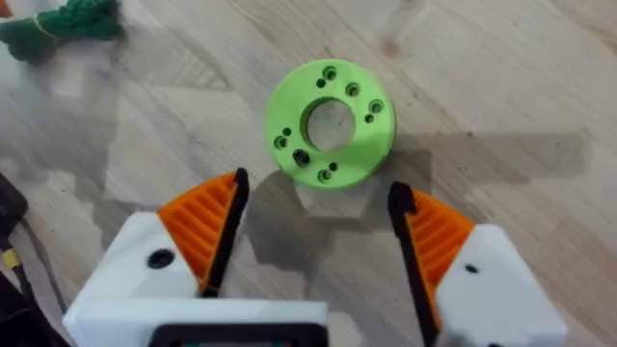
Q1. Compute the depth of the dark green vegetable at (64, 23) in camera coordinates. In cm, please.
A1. Around 26.3 centimeters

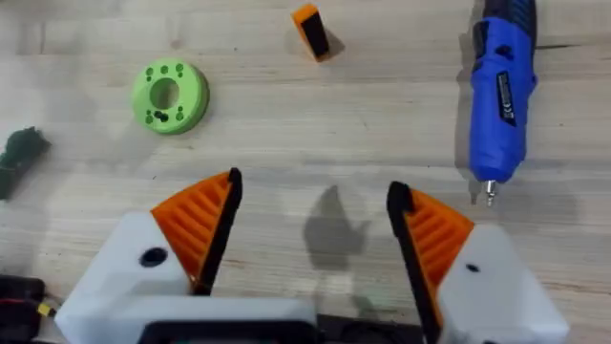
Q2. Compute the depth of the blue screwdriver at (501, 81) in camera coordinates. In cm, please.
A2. Around 30.8 centimeters

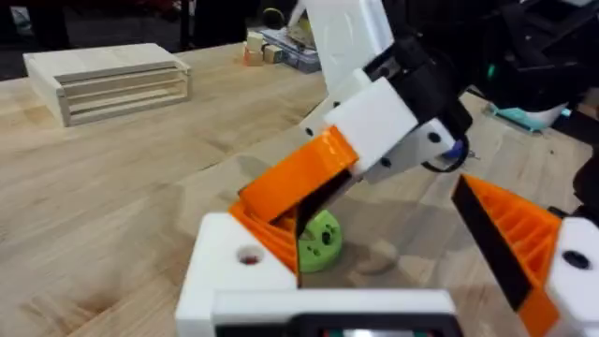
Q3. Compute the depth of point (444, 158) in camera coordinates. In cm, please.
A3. Around 57.7 centimeters

